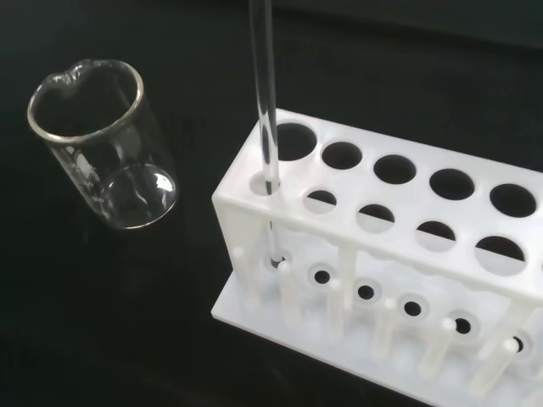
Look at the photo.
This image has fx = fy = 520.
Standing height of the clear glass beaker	3.8 in
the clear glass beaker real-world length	4.4 in
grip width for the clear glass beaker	2.4 in
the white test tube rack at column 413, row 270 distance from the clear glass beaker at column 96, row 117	8.9 in
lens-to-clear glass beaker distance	13.5 in
